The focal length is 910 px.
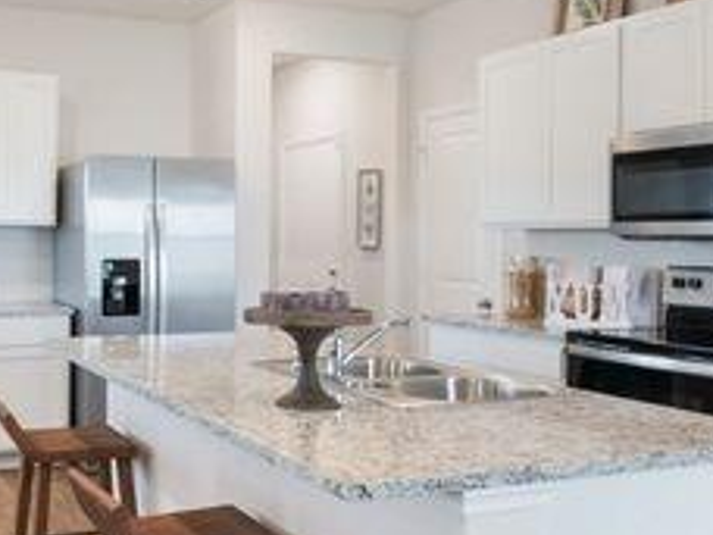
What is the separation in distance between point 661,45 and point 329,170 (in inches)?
125

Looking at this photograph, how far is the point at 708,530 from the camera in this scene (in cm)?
207

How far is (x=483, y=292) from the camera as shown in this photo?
209 inches

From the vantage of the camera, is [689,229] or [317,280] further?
[317,280]

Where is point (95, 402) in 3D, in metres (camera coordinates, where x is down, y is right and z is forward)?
(0.75, -1.45, 4.90)

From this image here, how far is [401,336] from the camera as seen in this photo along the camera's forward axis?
5.83 meters

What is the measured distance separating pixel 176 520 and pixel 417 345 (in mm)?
3614

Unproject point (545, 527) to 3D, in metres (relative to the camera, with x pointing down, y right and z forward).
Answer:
(0.47, 0.32, 1.83)

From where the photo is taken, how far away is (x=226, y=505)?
242 cm

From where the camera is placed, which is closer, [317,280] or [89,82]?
[89,82]

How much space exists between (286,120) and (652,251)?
143 inches

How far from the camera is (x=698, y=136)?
150 inches

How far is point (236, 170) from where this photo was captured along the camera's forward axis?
5.21 m

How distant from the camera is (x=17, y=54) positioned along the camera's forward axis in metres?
5.14

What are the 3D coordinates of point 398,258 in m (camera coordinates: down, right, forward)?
(-0.07, 0.21, 5.84)

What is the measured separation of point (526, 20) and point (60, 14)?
2657mm

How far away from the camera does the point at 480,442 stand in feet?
6.15

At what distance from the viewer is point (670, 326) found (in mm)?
4183

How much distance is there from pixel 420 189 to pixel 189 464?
3.36 m

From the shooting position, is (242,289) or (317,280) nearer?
(242,289)

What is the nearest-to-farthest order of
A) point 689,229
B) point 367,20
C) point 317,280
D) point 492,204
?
point 689,229, point 492,204, point 367,20, point 317,280

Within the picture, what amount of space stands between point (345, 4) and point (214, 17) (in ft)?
2.59

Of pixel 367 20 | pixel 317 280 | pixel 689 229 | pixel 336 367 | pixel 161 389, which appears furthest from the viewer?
pixel 317 280
